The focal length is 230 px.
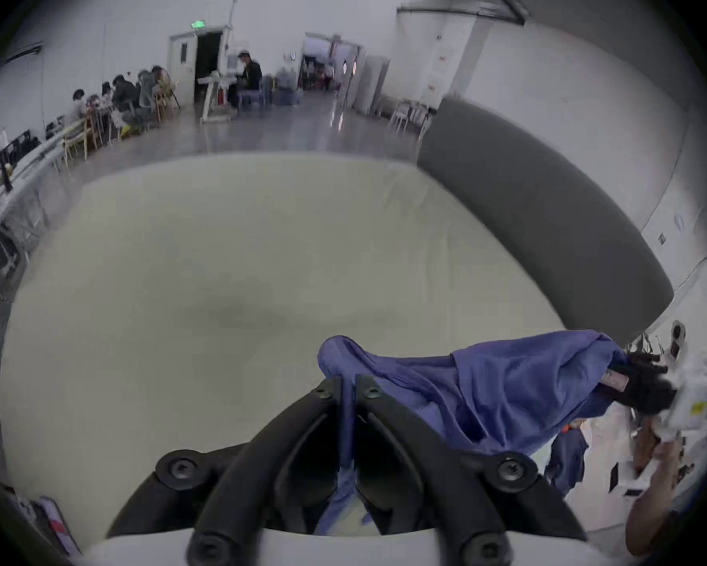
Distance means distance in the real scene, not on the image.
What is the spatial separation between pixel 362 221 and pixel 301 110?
5.215m

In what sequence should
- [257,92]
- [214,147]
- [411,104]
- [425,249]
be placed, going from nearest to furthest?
1. [425,249]
2. [214,147]
3. [257,92]
4. [411,104]

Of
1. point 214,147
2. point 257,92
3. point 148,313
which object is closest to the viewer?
point 148,313

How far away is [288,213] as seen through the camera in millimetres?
635

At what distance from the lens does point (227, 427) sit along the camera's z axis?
0.272 meters

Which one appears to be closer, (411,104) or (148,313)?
(148,313)

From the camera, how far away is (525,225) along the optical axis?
784 millimetres

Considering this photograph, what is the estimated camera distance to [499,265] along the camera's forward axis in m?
0.781

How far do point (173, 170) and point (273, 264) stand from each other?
0.723m

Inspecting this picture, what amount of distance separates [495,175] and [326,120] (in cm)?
427.3

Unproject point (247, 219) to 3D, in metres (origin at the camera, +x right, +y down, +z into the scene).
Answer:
(-0.297, -0.178, 0.573)

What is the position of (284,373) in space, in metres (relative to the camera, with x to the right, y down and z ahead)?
(-0.118, 0.157, 0.358)

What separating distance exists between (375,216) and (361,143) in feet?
10.293

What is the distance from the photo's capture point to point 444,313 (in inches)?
21.34

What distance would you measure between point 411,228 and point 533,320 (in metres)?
0.556

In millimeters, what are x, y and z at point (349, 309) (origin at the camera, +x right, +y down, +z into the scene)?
(-8, 57, 478)

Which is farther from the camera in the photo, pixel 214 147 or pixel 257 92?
pixel 257 92

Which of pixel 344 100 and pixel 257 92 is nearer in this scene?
pixel 257 92

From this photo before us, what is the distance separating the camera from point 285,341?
39.7 cm

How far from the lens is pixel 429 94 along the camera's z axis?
5.585m

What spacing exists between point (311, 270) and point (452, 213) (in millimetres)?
754

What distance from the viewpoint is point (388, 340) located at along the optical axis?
0.455 m

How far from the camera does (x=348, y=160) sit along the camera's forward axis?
3.408 feet
